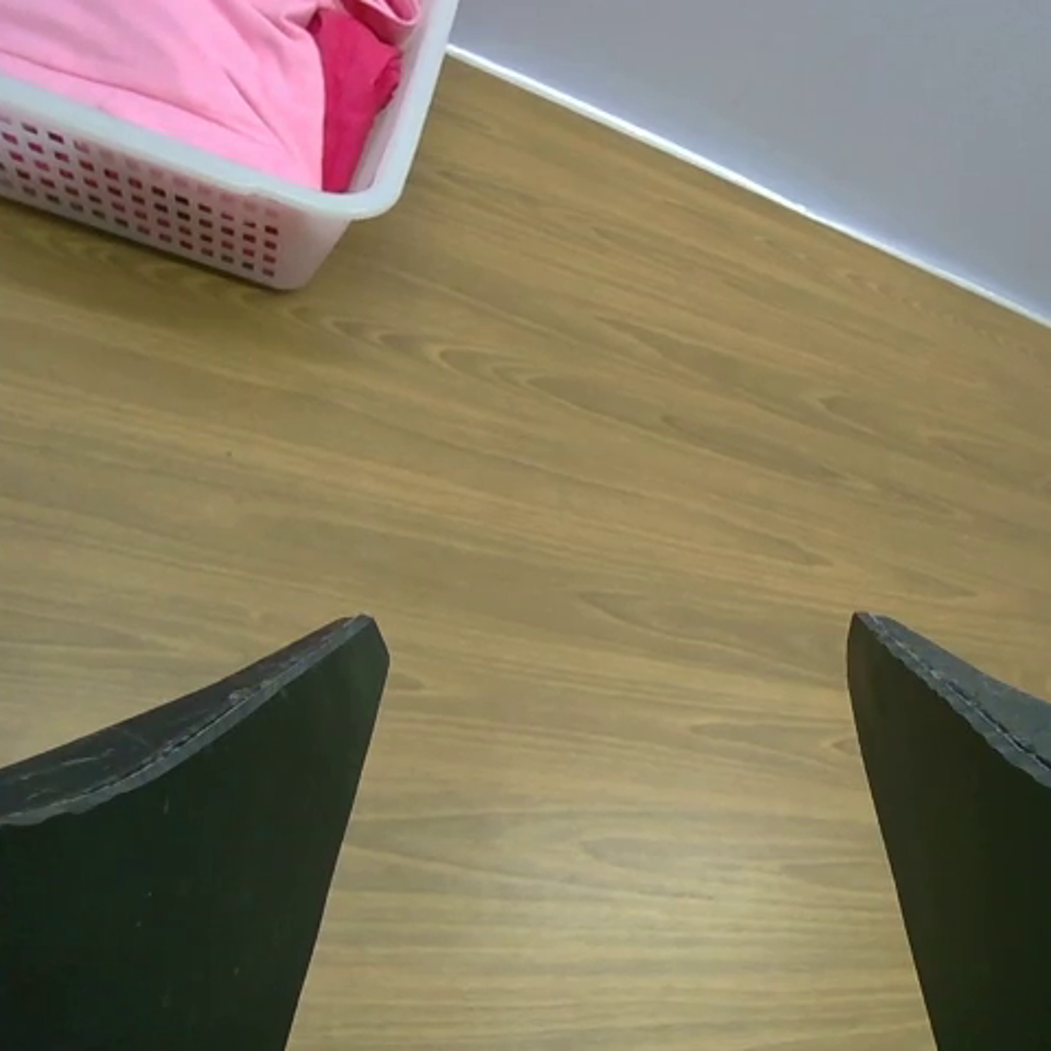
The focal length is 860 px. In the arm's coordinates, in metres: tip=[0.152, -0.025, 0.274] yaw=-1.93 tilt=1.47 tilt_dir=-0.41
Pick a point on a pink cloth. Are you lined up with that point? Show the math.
Pink cloth: pixel (220, 75)
Going straight down, the gripper lands at: (352, 895)
Gap right in the picture ≈ -0.149 m
Gap up in the picture ≈ 0.374 m
Picture right, in the arm's axes = (cos(yaw), sin(yaw)) = (cos(-1.93), sin(-1.93)) = (-0.352, -0.936)
Picture up, in the arm's axes = (-sin(yaw), cos(yaw)) = (0.936, -0.352)
Move = gap right * picture right + gap up * picture up = -0.149 * (-0.352, -0.936) + 0.374 * (0.936, -0.352) = (0.403, 0.008) m
New position = tip + move = (0.152, -0.025) + (0.403, 0.008) = (0.555, -0.017) m
Length of the move = sqrt(0.403^2 + 0.008^2) = 0.403 m
Lined up (within 0.02 m)? 0.403 >= 0.02, so no
